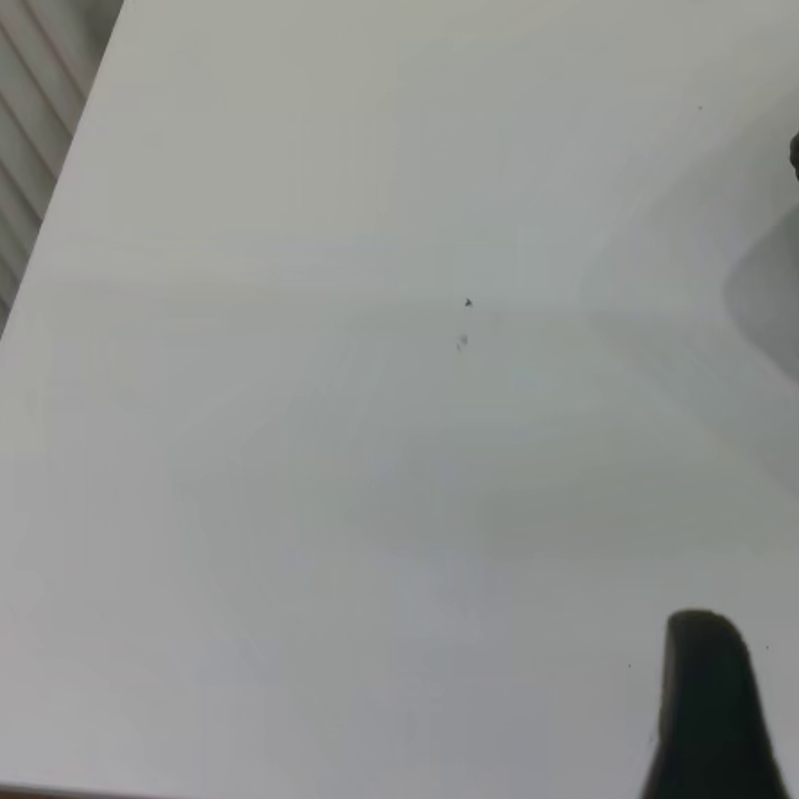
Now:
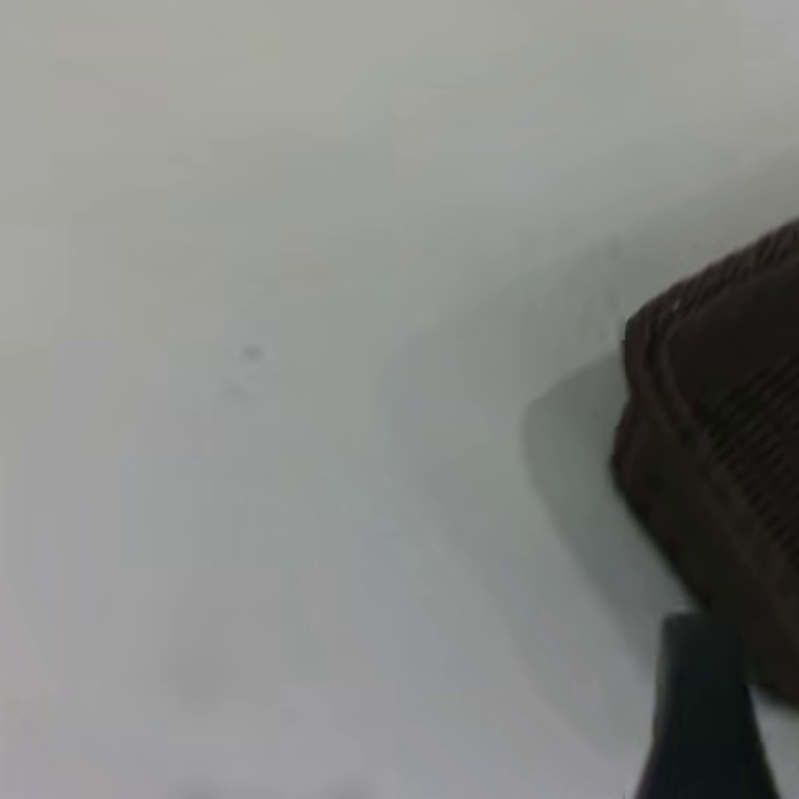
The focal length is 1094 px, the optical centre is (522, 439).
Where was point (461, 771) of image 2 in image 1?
[763, 598]
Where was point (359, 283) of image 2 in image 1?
[543, 222]
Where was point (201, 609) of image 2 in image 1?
[493, 517]
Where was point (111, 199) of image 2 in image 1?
[323, 219]
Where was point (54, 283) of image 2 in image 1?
[299, 296]
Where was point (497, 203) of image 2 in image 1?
[643, 119]
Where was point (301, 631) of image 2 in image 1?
[583, 515]
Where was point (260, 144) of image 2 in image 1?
[427, 138]
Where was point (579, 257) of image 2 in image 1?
[732, 140]
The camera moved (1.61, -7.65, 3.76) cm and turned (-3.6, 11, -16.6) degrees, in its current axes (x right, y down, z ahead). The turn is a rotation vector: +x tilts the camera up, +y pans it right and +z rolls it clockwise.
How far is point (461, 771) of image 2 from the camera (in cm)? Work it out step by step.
Same point in image 1: (763, 598)
Lens distortion: small
Without the rotation = (763, 598) rotated by (3.6, -11, 16.6) degrees = (507, 557)
Shift in y = 557 - 771 = -214 px
Pixels from centre = 557 - 439 = 118 px
Depth = (focal length × move down - pixels from centre × move ahead) / shift = (1094 × (-7.65) - 118 × 3.76) / (-214) = (-8369.1 - 443.68) / (-214) = -8812.78 / (-214) = 41.2 cm
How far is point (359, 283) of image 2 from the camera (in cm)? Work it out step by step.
Same point in image 1: (543, 222)
Lens distortion: small
Without the rotation = (543, 222) rotated by (3.6, -11, 16.6) degrees = (406, 133)
Shift in y = 133 - 283 = -150 px
Pixels from centre = 133 - 439 = -306 px
Depth = (focal length × move down - pixels from centre × move ahead) / shift = (1094 × (-7.65) - (-306) × 3.76) / (-150) = (-8369.1 - (-1150.56)) / (-150) = -7218.54 / (-150) = 48.1 cm
